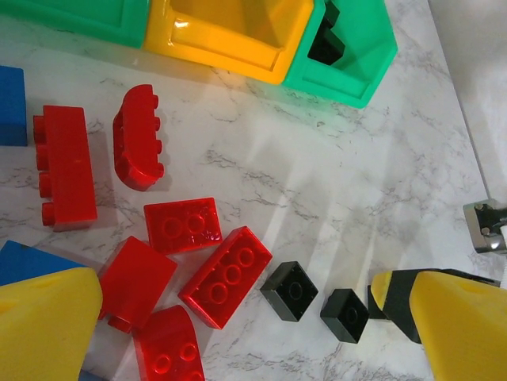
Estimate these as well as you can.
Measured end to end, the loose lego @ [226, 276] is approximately 66 mm.
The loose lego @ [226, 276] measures 36 mm across.
